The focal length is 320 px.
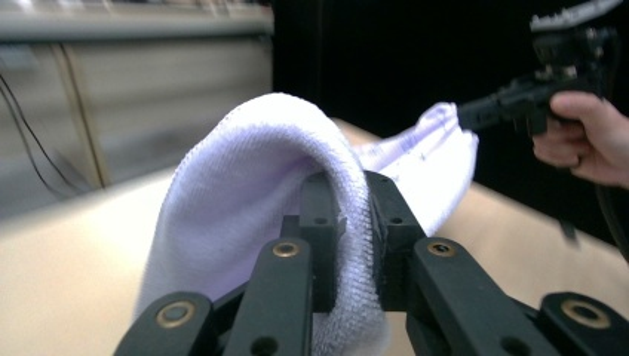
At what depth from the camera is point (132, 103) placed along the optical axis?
1.440 m

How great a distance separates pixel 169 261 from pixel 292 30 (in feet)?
5.458

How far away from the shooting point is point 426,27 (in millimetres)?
1207

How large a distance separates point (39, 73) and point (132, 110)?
1.227 feet

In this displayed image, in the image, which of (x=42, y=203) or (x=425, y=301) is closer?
(x=425, y=301)

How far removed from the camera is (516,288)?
1.326 ft

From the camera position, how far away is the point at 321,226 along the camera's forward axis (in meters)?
0.075

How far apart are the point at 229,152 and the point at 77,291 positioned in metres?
0.342

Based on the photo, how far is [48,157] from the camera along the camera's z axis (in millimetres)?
1252

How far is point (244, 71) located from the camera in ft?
6.080

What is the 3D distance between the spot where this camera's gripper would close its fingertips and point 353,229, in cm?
2.7

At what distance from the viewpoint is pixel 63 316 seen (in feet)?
1.009

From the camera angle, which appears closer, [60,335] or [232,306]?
[232,306]

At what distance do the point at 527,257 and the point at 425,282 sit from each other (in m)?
0.492

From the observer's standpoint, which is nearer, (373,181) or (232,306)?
(232,306)

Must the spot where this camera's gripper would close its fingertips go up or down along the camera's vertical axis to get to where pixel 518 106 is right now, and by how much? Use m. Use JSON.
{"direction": "up", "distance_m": 0.081}

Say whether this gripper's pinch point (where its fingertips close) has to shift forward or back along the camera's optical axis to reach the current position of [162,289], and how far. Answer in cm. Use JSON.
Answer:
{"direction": "forward", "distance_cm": 2.8}

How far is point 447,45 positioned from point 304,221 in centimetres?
130.2

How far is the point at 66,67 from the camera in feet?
3.837

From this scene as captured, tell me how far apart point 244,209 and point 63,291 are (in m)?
0.329

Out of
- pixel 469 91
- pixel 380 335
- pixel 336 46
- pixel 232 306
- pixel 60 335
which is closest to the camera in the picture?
pixel 232 306

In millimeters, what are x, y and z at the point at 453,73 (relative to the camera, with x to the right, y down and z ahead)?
(516, -391, 1194)

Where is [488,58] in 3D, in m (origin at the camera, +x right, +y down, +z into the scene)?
(0.599, -0.413, 1.102)

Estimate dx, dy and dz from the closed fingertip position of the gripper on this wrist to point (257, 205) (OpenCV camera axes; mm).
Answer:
(-31, 3, 8)

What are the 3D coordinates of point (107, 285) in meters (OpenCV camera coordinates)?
(-0.221, 0.115, 0.341)

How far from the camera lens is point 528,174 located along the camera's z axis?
1.077 m

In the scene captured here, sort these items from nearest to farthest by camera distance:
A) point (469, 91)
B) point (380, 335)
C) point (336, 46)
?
point (380, 335) → point (469, 91) → point (336, 46)
